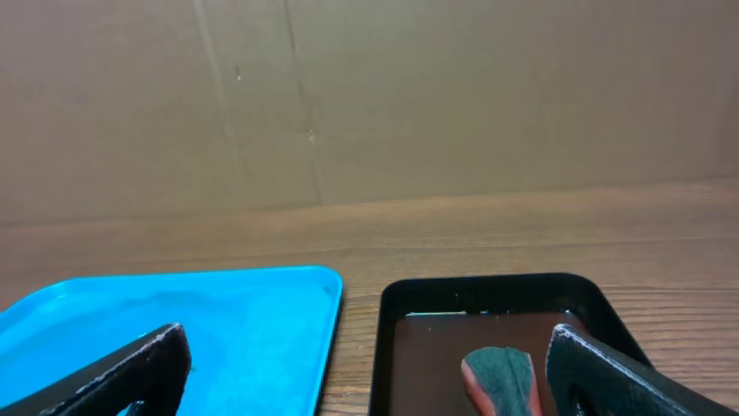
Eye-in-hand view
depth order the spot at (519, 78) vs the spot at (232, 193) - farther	spot at (232, 193)
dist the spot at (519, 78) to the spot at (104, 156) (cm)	72.7
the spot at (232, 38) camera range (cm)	57.2
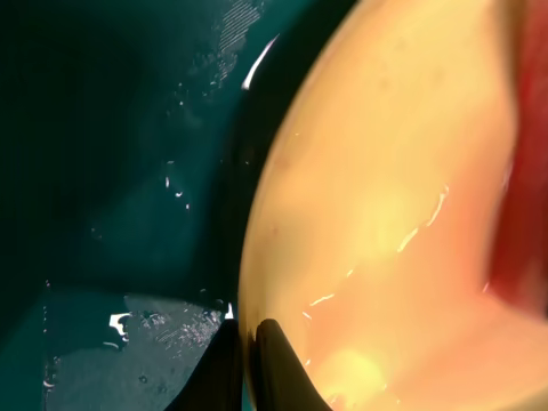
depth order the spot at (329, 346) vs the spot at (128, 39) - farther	spot at (329, 346)
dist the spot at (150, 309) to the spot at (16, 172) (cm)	4.8
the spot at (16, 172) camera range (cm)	8.1
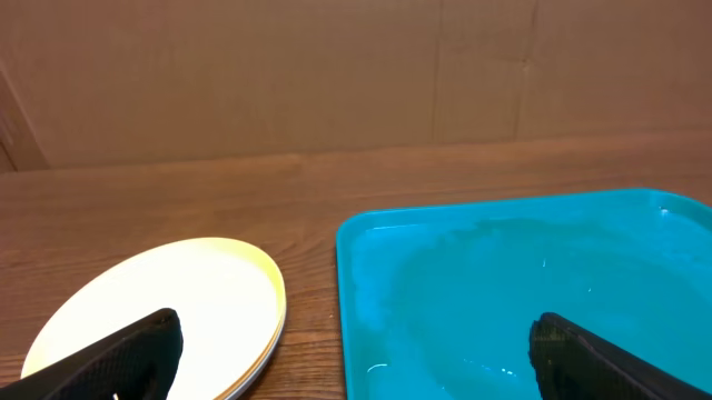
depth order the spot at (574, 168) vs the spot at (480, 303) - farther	spot at (574, 168)
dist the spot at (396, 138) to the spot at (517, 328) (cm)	40.0
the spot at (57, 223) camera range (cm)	45.3
